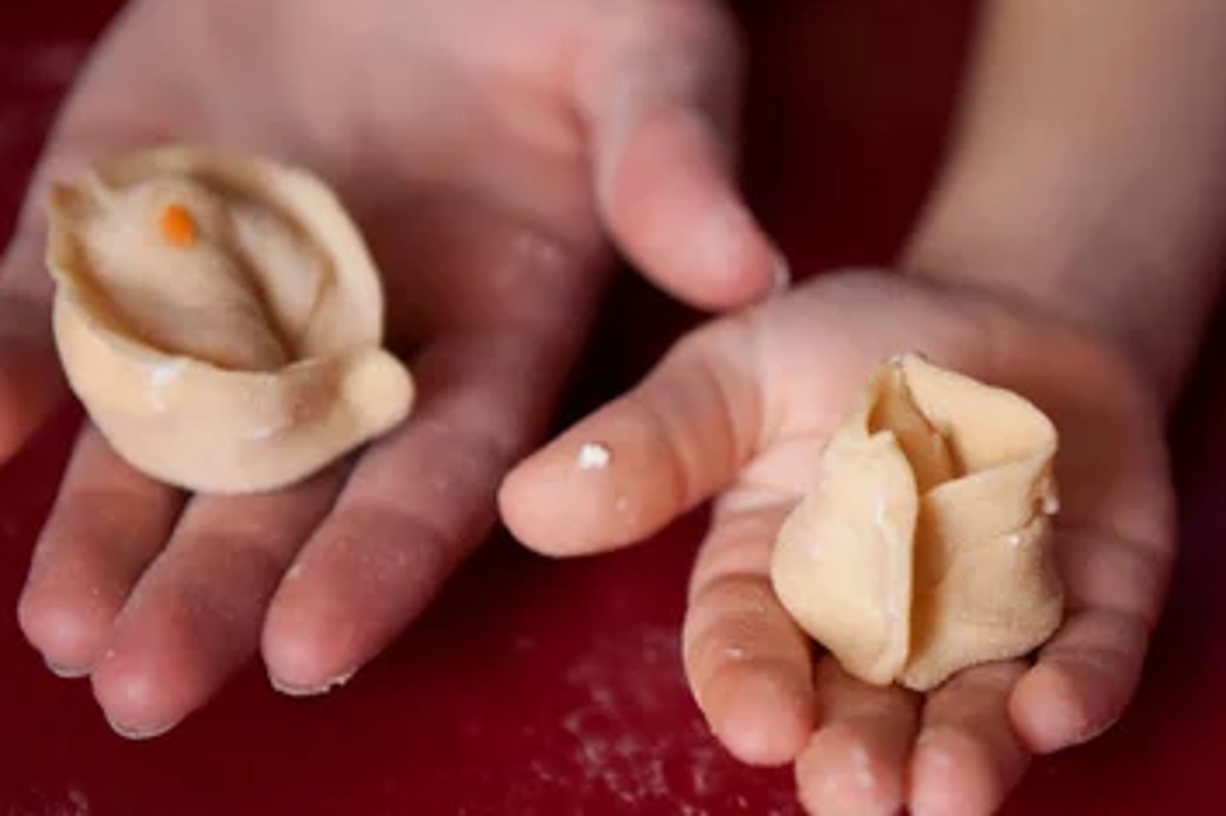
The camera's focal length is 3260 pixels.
Operator: What's the uncooked dumpling at (220, 317)'s width in centimeters? Tell me briefly.
Robot: It measures about 5.0 centimeters.
Operator: Estimate depth: the uncooked dumpling at (220, 317). (Unit: centimeters) Tell me briefly.
Robot: I'd say 41.5 centimeters.
